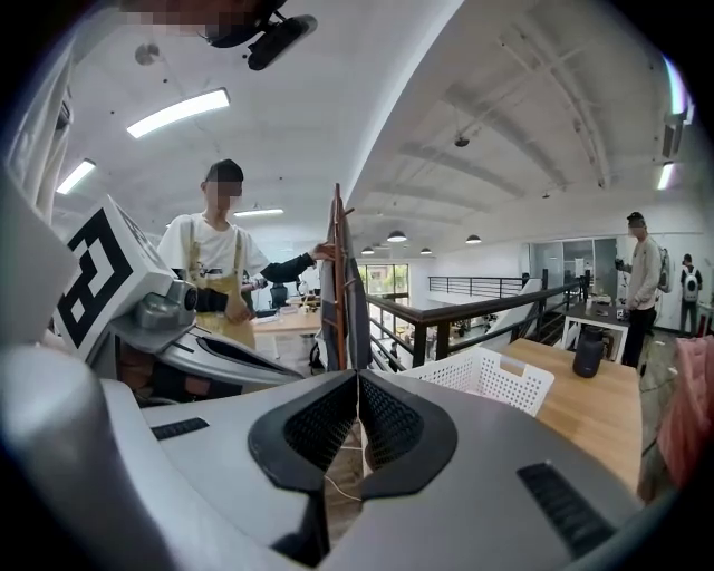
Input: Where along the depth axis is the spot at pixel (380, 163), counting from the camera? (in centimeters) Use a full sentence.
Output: Looking through the camera, the spot at pixel (380, 163) is about 115.8 cm away.
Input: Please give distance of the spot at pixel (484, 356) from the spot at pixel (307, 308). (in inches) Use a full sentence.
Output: The straight-line distance between the spot at pixel (484, 356) and the spot at pixel (307, 308) is 74.3 in.
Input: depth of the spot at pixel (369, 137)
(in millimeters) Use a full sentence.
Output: The distance between the lens and the spot at pixel (369, 137) is 1021 mm.
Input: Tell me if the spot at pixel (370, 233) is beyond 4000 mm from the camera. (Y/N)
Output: Y
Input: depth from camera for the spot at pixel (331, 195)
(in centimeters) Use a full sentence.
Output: The spot at pixel (331, 195) appears at a camera distance of 409.3 cm.
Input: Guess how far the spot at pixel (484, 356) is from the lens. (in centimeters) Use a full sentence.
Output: From the lens, the spot at pixel (484, 356) is about 40.6 cm away.
